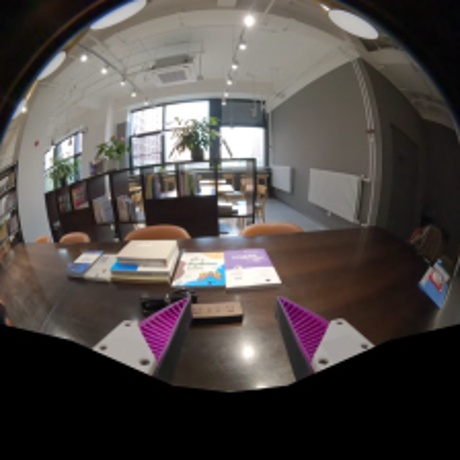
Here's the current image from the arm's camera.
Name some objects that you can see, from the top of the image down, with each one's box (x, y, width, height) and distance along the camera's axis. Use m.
- green potted plant: [170, 117, 62, 45]; 1.627 m
- green potted plant: [94, 136, 37, 36]; 1.725 m
- black bookshelf: [45, 158, 212, 84]; 1.798 m
- white radiator: [271, 164, 21, 29]; 5.220 m
- white radiator: [308, 168, 55, 56]; 2.617 m
- orange chair: [240, 222, 64, 14]; 1.113 m
- orange chair: [125, 224, 66, 16]; 1.062 m
- thick white book: [117, 240, 62, 27]; 0.648 m
- colorful paperback book: [224, 248, 57, 42]; 0.693 m
- colorful paperback book: [172, 253, 54, 35]; 0.691 m
- thick white book: [84, 255, 33, 26]; 0.645 m
- brown power strip: [191, 302, 51, 20]; 0.463 m

